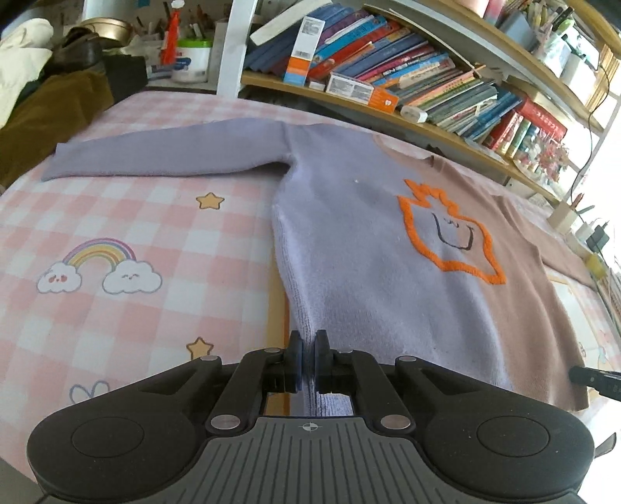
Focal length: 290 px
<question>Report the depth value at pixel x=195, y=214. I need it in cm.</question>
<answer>22.9 centimeters</answer>
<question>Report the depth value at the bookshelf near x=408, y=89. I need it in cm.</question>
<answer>52.7 centimeters</answer>
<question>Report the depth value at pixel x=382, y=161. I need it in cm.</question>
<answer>37.1 centimeters</answer>
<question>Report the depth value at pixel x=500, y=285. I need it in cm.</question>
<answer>26.7 centimeters</answer>
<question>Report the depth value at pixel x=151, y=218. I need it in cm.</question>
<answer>21.3 centimeters</answer>
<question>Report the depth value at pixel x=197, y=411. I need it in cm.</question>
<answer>6.5 centimeters</answer>
